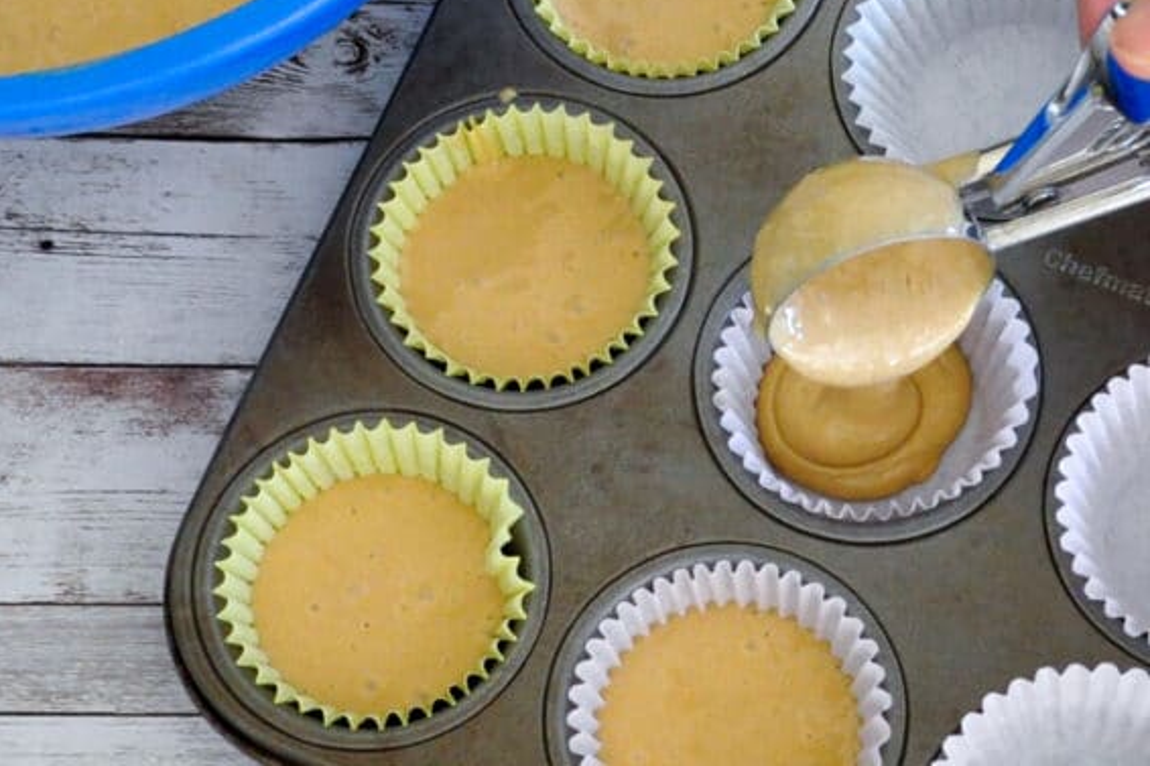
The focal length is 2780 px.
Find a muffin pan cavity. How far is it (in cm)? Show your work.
Position in the image: (315, 478)
Opposite edges: (214, 669), (515, 474)
Size in the image = √((515 - 214)² + (669 - 474)²) = 359 px
Physical size ≈ 7.1 cm
Distance from the camera = focal length × physical size / size in the image = 2780 × 7.1 / 359 = 55.0 cm
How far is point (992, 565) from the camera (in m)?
0.535
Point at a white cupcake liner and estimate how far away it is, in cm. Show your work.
Position in the image: (742, 594)
Opposite edges: (588, 643), (868, 639)
Size in the image = √((868 - 588)² + (643 - 639)²) = 280 px
Physical size ≈ 5.5 cm
Distance from the camera = focal length × physical size / size in the image = 2780 × 5.5 / 280 = 54.6 cm
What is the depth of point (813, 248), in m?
0.521
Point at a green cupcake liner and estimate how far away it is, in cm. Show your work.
Position in the image: (344, 468)
Opposite edges: (226, 626), (490, 472)
Size in the image = √((490 - 226)² + (626 - 472)²) = 306 px
Physical size ≈ 6.1 cm
Distance from the camera = focal length × physical size / size in the image = 2780 × 6.1 / 306 = 55.4 cm
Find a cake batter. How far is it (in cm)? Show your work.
Position in the image: (730, 695)
Opposite edges: (604, 695), (854, 697)
Size in the image = √((854 - 604)² + (697 - 695)²) = 250 px
Physical size ≈ 4.9 cm
Distance from the camera = focal length × physical size / size in the image = 2780 × 4.9 / 250 = 54.5 cm
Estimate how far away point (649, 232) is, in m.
0.578
